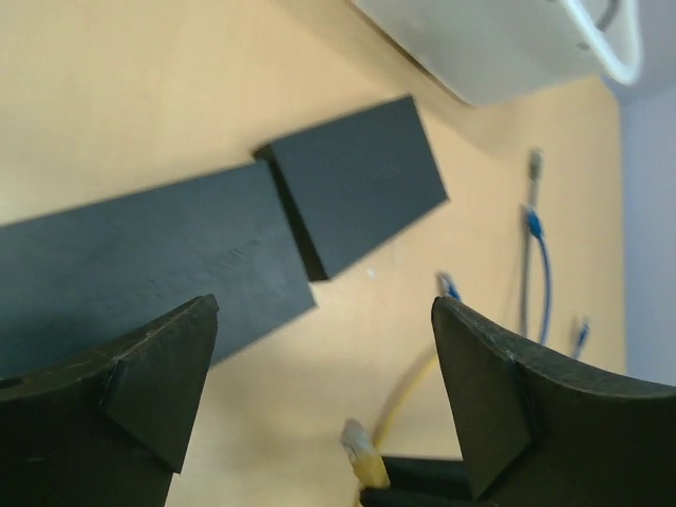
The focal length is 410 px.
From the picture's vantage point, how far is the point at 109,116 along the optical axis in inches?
8.61

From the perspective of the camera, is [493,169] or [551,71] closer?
[551,71]

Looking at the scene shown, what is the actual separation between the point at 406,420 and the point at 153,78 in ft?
1.014

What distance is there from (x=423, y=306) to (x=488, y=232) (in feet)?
0.451

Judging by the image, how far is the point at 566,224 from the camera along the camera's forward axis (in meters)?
0.581

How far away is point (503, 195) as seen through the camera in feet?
1.556

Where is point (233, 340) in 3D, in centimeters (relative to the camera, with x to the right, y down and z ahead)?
(-5.9, 4.5, 23.0)

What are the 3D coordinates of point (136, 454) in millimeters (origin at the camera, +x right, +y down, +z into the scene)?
(-47, 44, 93)

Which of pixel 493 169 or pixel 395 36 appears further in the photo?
pixel 493 169

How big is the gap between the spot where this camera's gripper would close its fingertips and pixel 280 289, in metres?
0.106

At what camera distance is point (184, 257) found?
215 millimetres

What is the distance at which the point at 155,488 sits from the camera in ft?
0.335

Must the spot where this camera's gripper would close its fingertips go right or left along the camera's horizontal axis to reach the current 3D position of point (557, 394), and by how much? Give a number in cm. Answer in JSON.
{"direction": "right", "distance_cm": 4.1}

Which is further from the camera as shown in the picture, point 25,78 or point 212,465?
point 212,465

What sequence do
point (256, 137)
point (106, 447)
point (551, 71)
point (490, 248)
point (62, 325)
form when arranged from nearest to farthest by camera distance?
point (106, 447) < point (62, 325) < point (256, 137) < point (551, 71) < point (490, 248)

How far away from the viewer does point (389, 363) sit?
338mm

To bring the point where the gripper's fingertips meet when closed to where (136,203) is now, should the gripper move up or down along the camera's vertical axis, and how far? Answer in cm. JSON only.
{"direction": "up", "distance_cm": 4.4}

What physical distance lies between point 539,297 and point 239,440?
40.9cm

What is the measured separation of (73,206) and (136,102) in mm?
68

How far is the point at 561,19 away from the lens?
0.286 m

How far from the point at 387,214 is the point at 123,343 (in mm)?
236

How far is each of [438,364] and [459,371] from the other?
10.67 inches

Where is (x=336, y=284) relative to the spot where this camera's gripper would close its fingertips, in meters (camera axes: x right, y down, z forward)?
(0.003, 0.002, 0.159)

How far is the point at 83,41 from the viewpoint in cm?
21.4

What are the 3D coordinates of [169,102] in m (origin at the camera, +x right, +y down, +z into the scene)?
(-0.100, -0.091, 0.240)

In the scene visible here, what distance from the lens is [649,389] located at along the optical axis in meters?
0.065

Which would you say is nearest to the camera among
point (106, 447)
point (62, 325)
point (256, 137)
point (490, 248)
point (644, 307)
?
point (106, 447)
